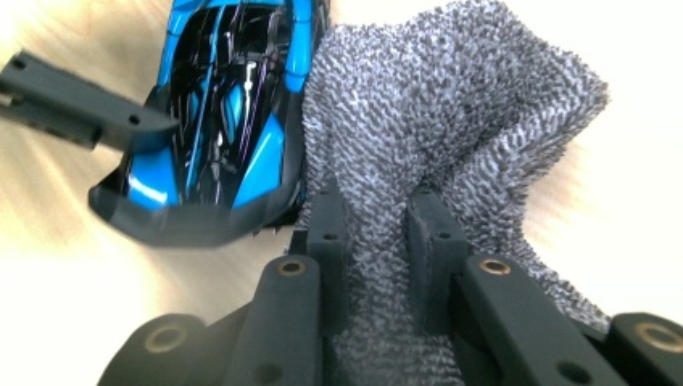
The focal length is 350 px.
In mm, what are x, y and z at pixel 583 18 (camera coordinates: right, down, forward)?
(104, -75, 148)

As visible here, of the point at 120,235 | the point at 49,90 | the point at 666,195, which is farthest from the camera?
the point at 120,235

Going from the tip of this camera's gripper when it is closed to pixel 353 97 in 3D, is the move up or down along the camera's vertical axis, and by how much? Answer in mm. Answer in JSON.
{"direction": "up", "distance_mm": 34}

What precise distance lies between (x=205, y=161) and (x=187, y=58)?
43 millimetres

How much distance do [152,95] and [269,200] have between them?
68 millimetres

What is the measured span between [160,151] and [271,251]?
2.05 inches

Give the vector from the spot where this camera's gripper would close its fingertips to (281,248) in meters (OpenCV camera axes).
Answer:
(-0.031, 0.012, 0.018)

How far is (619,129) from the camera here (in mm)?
130

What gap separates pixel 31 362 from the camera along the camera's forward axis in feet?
0.422

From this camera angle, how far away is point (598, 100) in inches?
3.45

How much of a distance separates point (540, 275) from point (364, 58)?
0.073 m

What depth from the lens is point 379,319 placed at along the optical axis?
8.5cm

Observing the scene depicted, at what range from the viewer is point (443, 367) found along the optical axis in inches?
3.17

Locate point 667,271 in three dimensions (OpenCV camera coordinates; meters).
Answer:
(0.105, 0.025, 0.112)

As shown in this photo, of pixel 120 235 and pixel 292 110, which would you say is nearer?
pixel 292 110

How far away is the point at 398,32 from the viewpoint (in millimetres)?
94

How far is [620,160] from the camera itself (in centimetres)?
12.6

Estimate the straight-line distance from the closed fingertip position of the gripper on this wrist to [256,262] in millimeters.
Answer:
47

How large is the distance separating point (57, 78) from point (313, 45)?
8.1cm

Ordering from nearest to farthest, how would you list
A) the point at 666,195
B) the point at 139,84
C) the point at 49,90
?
the point at 49,90 < the point at 666,195 < the point at 139,84

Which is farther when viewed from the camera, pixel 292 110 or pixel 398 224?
pixel 292 110

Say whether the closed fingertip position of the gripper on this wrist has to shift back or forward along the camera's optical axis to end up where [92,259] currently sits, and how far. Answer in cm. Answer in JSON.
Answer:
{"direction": "forward", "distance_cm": 2.7}

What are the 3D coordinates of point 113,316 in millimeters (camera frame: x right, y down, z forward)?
(-85, 46, 130)

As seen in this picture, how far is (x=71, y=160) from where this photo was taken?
15.8 centimetres

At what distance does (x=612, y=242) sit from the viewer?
0.117 metres

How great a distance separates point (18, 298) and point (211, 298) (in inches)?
3.20
